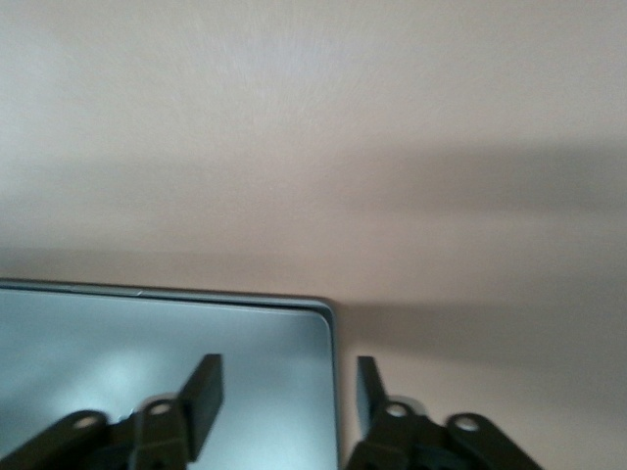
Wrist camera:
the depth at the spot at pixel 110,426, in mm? Looking through the camera, the spot at pixel 110,426 is about 111 mm away.
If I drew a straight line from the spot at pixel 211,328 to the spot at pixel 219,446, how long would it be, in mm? The 3D distance between the spot at pixel 211,328 and the spot at pixel 219,446 comes to 97 mm.
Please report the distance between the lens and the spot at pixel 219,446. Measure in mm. Looking through the camera, the spot at pixel 219,446 is about 271 mm away.
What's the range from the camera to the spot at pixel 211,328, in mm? The range from the camera to the spot at pixel 211,328 is 241 mm.
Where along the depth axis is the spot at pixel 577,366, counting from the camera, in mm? The distance between the lens and the spot at pixel 577,366 is 205 mm.
